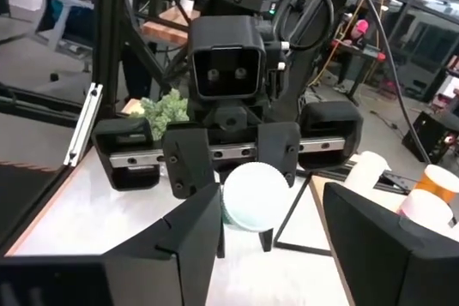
Prompt: Check whether the white cap at (254, 196) lies right of the TCP.
A) Yes
B) No
Response: B) No

